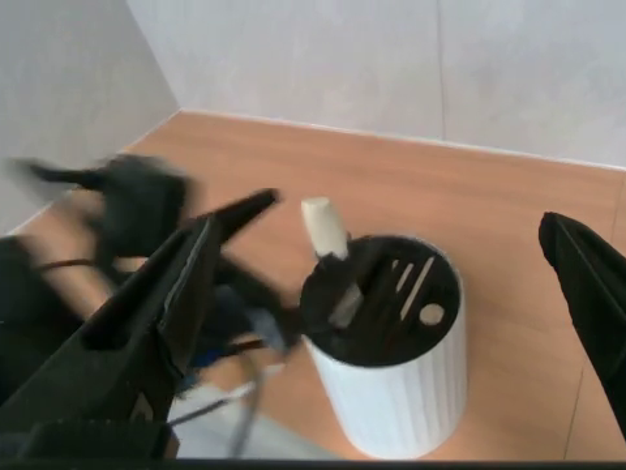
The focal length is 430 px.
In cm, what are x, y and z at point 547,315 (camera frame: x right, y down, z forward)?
(31.2, 10.7, 53.8)

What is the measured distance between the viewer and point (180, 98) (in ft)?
3.949

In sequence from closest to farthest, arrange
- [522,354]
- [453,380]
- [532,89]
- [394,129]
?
[453,380]
[522,354]
[532,89]
[394,129]

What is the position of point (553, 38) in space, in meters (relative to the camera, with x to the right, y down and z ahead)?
(0.355, -0.291, 0.592)

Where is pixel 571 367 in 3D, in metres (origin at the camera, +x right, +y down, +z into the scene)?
(0.311, 0.159, 0.481)

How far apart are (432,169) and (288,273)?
34.9 centimetres

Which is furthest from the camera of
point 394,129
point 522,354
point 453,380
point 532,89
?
point 394,129

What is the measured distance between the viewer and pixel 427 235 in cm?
69.2

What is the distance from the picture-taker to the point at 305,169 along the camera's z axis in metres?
0.909

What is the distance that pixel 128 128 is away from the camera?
1.122 metres

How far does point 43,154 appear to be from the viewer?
99.6cm

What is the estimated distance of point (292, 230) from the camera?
31.24 inches

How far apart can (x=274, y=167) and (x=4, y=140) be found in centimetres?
55.9

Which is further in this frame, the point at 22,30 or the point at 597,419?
the point at 22,30

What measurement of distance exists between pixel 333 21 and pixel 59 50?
618 mm

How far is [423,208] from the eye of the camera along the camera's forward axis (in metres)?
0.743

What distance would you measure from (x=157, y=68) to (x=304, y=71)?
18.17 inches

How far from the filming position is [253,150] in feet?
3.347

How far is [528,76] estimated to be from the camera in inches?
25.49

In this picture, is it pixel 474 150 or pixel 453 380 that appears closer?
pixel 453 380

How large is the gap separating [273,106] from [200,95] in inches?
9.33

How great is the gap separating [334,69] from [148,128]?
1.870 feet

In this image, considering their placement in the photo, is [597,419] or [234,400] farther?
[234,400]
